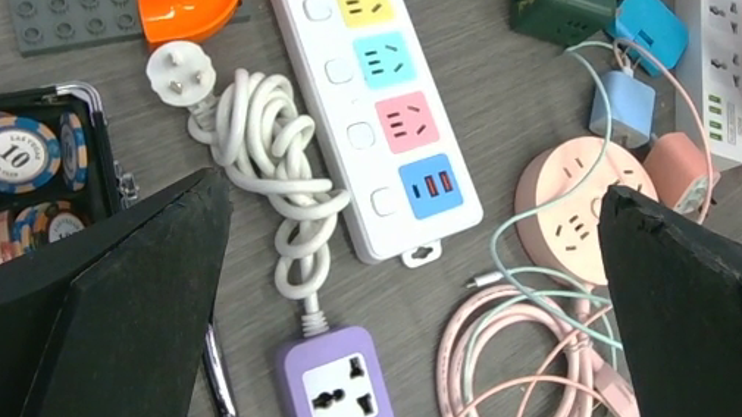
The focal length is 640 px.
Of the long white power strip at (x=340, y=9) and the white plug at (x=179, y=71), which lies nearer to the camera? the white plug
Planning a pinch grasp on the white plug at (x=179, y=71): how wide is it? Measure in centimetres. 3.2 cm
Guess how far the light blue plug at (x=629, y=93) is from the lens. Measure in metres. 0.469 m
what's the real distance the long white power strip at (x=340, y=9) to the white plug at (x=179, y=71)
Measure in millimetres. 107 mm
